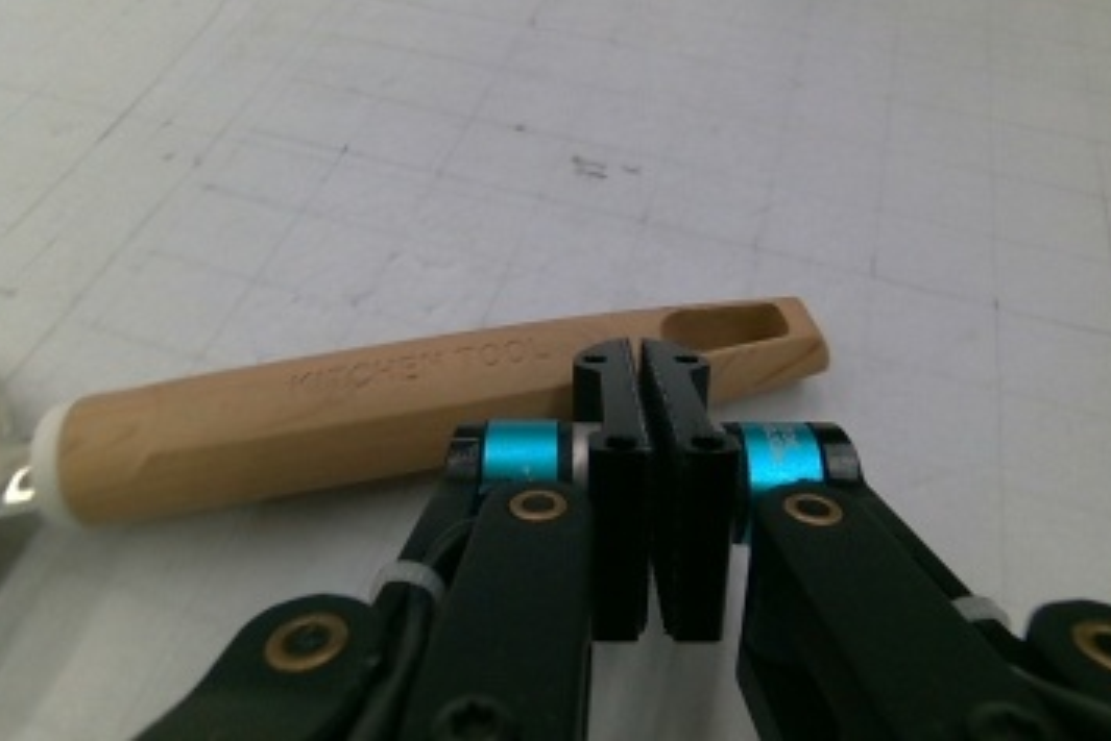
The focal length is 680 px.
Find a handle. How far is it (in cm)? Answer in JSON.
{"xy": [336, 420], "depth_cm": 10.3}
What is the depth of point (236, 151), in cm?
15.6
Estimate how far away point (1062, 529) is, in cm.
11.3
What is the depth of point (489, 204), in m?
0.15
